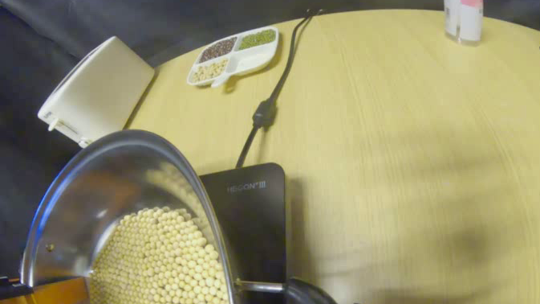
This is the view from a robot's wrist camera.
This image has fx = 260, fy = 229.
What's the depth to the round wooden desk at (451, 154)? No need to be exact. Use a full sentence. The round wooden desk at (451, 154) lies at roughly 22 centimeters from the camera.
